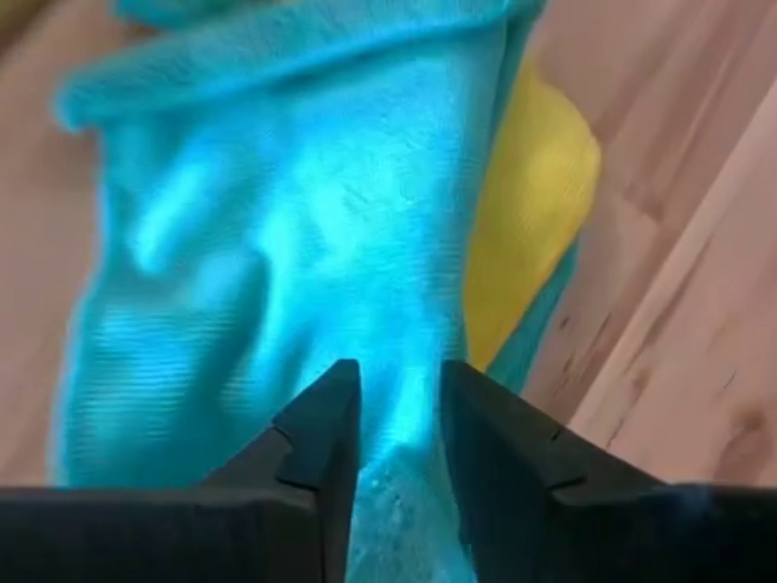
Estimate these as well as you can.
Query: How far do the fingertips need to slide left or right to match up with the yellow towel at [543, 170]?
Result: Roughly 53 mm to the right.
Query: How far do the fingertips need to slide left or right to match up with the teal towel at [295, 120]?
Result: Roughly 30 mm to the left.
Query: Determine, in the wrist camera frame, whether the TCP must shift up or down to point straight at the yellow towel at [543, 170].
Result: Should be up.
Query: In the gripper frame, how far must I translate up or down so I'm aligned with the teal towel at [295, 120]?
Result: About 51 mm up.
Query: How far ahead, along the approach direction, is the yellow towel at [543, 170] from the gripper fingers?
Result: Approximately 88 mm.
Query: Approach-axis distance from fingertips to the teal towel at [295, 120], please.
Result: 78 mm in the pointing direction.
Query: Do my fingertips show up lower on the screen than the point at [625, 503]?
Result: No.
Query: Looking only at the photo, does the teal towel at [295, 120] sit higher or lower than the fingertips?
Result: In the photo, the teal towel at [295, 120] appears higher than the fingertips.
